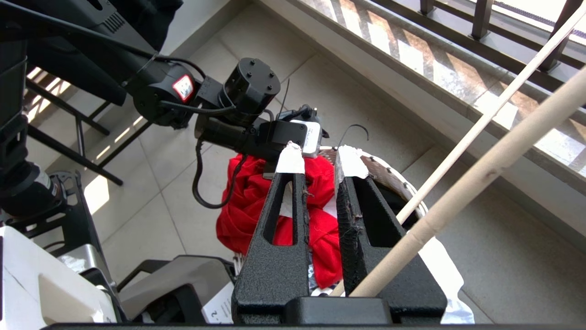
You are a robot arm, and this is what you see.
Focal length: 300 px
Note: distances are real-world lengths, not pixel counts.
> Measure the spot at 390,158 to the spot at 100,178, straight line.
1.317 meters
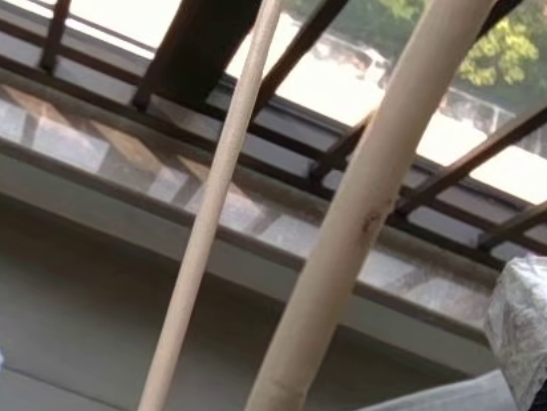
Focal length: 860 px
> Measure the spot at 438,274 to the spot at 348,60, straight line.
0.354 meters
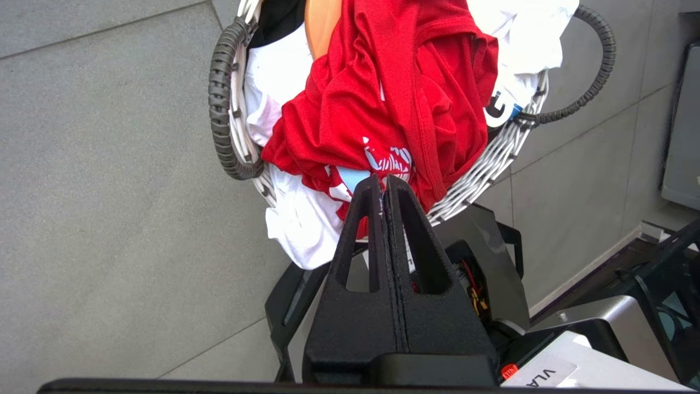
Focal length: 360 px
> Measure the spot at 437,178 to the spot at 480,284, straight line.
0.482 meters
